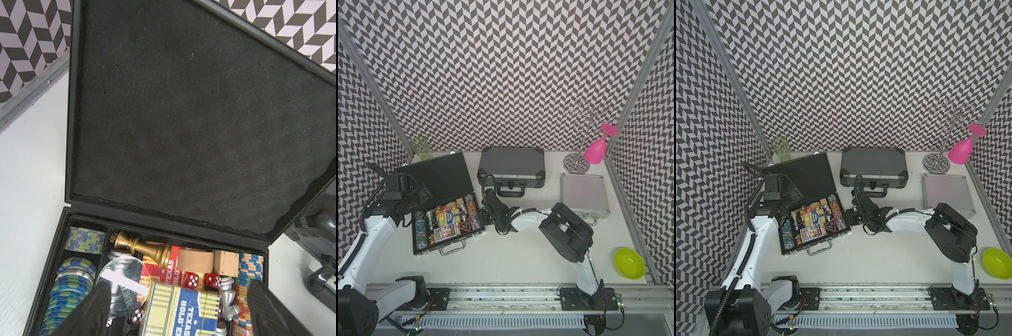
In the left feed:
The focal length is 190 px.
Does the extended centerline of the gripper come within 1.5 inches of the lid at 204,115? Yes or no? No
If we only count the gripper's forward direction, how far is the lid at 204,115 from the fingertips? Along the gripper's pointing direction, the lid at 204,115 lies ahead of the fingertips by 12.4 centimeters.
